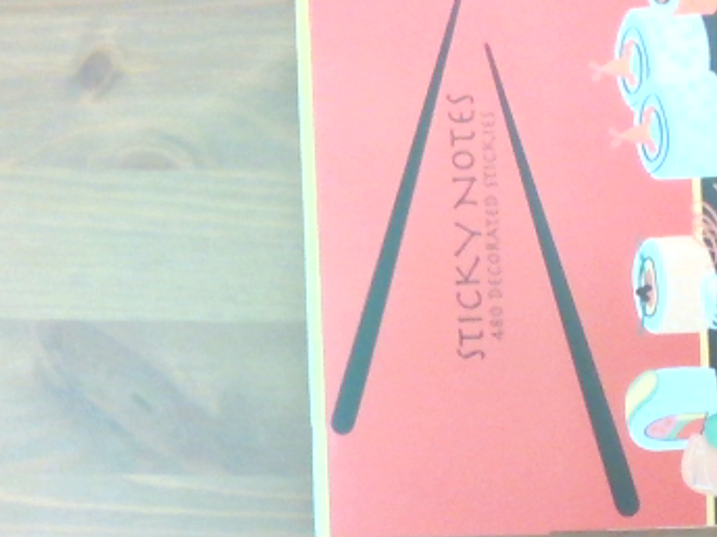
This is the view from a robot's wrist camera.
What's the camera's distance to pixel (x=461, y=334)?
36.0 centimeters

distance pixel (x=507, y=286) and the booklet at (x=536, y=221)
2.0 centimeters

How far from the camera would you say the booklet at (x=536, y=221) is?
36.2 centimeters

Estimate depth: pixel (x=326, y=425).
35.9 centimeters

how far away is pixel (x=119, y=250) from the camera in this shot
36.8 centimeters

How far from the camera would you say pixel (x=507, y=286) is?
36.1 centimeters

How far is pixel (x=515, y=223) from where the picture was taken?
36.2 centimeters

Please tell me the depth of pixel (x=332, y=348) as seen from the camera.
36.0 centimeters

